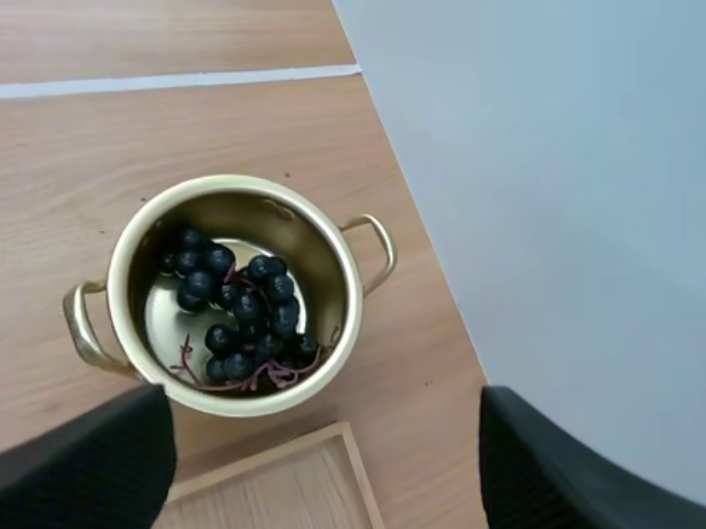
At what distance from the camera does the spot at pixel (253, 277) appear?

~0.390 meters

whats closer to the camera the tray near (273, 516) or the spot at pixel (111, 137)

the tray near (273, 516)

Along the viewing direction, how far away is the pot near (130, 278)?

~0.356 meters

What is the distance between the camera and the spot at pixel (372, 127)?

~0.549 meters

